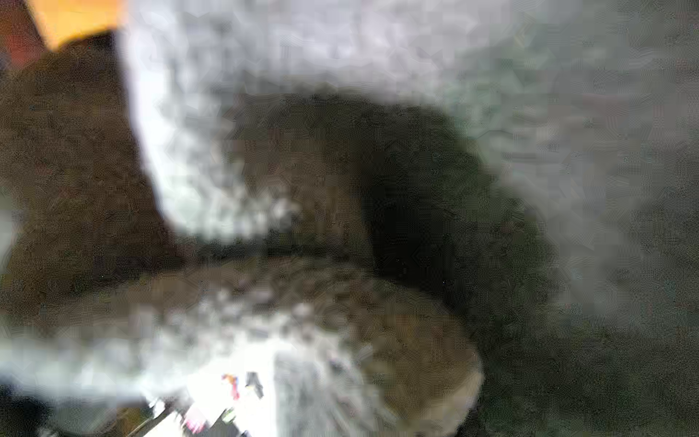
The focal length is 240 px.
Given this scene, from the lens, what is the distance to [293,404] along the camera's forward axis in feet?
0.17

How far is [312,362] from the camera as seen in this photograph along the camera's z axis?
51 millimetres

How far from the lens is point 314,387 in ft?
0.17

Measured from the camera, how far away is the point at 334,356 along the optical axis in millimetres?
49

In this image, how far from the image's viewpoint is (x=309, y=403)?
51mm

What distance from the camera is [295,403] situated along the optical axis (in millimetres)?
52

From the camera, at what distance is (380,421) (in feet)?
0.15

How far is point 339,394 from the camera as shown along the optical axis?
4.8 cm

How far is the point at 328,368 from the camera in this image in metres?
0.05
